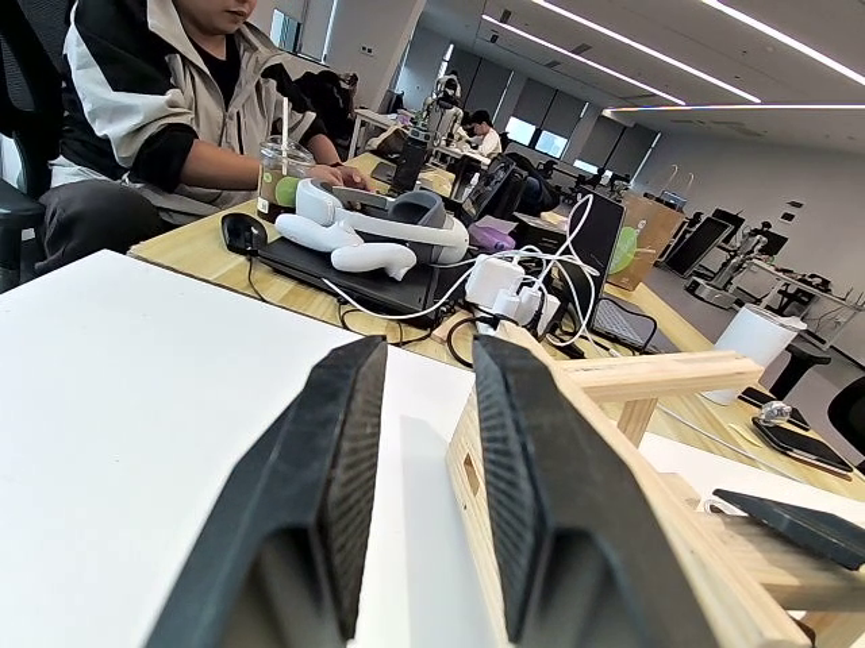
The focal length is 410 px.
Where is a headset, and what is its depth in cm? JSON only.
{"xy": [415, 232], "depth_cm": 68.1}
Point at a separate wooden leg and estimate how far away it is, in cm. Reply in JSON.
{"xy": [638, 412], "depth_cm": 27.3}
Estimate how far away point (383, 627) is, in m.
0.245
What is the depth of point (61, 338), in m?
0.354
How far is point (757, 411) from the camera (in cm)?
80.1
